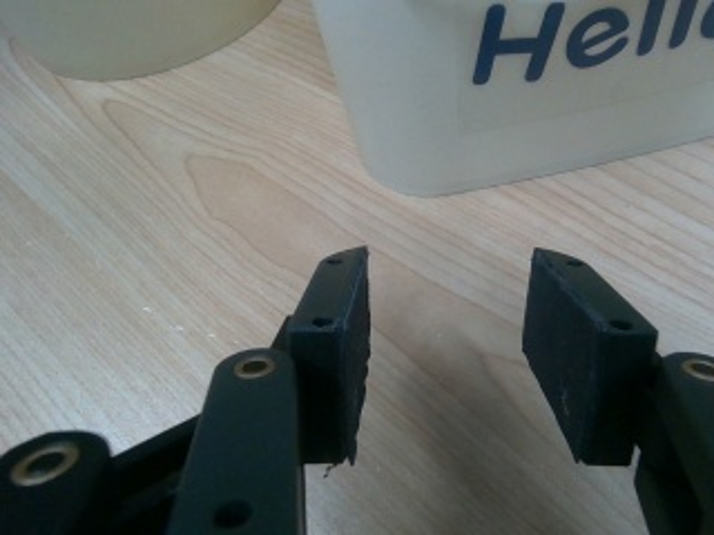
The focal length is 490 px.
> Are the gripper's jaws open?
Yes, there is a clear gap between the two jaws.
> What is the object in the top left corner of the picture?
It is the bottom part of a rounded, cream-coloured container.
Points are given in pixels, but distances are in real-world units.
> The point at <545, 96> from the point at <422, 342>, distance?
2.8 inches
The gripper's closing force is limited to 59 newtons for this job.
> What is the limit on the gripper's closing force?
59 newtons
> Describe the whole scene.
A black two-fingered gripper reaches in from the bottom of the view, with its jaws open and nothing between them. Below it is a pale surface with a wood grain pattern. Parts of two pale containers stand at the top, and the one on the right has dark blue lettering.
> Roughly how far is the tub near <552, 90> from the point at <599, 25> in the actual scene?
0.7 inches
